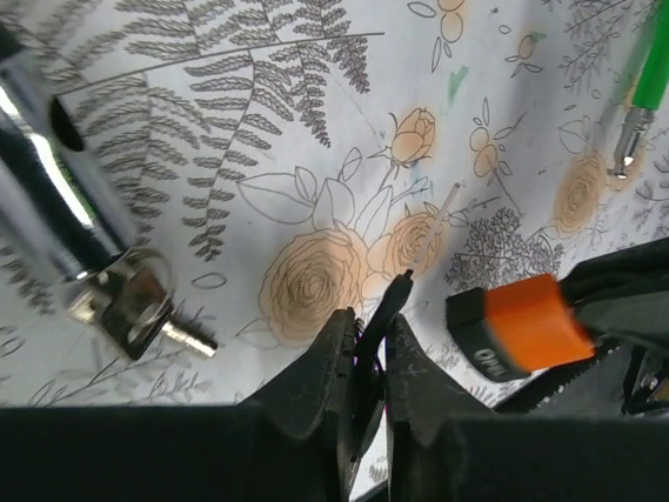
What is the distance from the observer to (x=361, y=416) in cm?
11.6

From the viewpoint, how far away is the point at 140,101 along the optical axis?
0.114m

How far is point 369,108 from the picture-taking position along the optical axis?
5.84 inches

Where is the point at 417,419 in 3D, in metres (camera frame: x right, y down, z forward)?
(0.012, 0.024, 0.072)

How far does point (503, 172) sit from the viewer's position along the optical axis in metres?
0.194

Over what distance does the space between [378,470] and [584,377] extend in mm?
176

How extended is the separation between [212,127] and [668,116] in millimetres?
251

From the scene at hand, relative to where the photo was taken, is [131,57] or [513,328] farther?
[513,328]

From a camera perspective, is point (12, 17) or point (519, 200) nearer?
point (12, 17)

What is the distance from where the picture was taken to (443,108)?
164 millimetres

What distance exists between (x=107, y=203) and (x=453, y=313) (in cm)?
12.5

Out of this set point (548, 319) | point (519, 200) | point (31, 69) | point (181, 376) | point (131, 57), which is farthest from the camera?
point (519, 200)

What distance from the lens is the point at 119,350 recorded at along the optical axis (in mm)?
112

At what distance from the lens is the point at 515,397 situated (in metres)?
0.276

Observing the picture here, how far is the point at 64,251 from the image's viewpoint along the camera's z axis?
9.8cm

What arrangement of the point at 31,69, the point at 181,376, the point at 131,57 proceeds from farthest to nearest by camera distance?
the point at 181,376
the point at 131,57
the point at 31,69

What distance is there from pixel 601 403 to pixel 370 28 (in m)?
0.330

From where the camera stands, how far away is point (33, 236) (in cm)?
9.6

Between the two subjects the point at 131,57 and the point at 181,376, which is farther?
the point at 181,376

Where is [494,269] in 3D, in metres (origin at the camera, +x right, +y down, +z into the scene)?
(0.070, 0.008, 0.215)

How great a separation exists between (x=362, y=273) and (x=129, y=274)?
0.078m

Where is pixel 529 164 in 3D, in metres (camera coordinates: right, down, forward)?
(0.080, -0.036, 0.202)

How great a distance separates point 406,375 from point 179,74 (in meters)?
0.082
